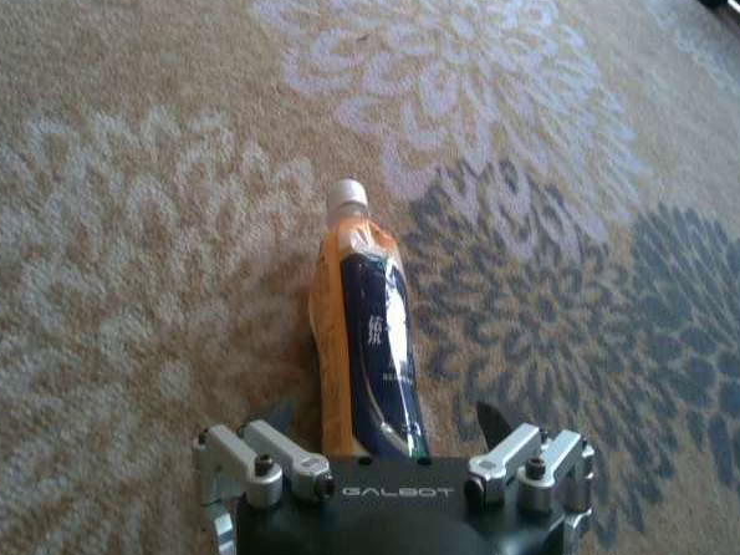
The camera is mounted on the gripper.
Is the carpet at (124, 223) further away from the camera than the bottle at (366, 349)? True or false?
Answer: true
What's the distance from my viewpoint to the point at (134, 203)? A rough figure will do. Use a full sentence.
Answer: Relative to the camera, the point at (134, 203) sits at a depth of 0.26 metres.
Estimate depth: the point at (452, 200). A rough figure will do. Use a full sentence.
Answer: In camera coordinates, the point at (452, 200) has a depth of 0.38 metres.
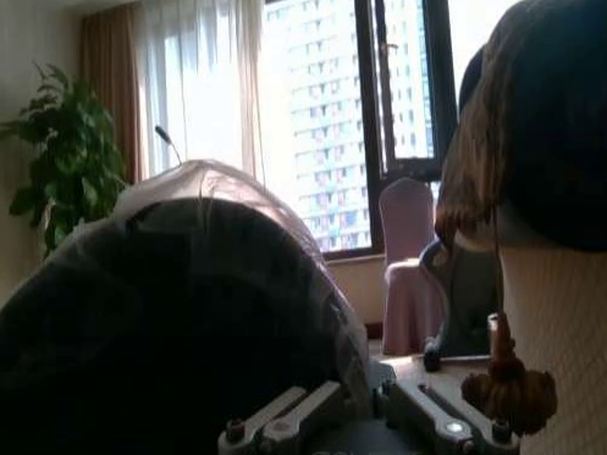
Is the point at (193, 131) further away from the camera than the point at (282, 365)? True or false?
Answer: true
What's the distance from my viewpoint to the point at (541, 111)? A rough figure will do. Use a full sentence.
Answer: Relative to the camera, the point at (541, 111) sits at a depth of 0.40 metres.
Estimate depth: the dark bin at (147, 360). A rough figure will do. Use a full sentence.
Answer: In camera coordinates, the dark bin at (147, 360) has a depth of 0.22 metres.
